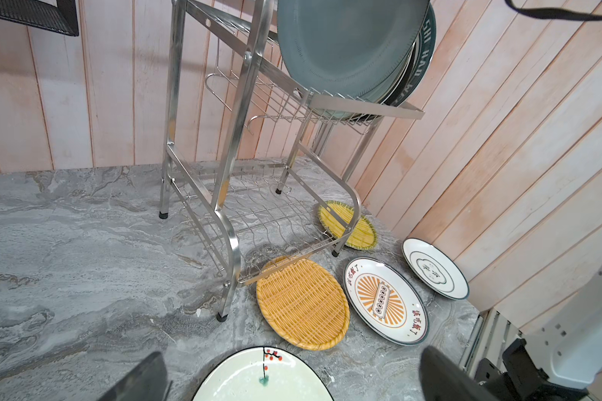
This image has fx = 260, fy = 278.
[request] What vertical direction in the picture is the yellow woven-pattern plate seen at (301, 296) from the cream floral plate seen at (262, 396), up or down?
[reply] up
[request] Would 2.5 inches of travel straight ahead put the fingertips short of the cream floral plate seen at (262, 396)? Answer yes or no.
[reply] Yes
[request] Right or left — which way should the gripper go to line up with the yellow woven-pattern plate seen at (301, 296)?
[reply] right
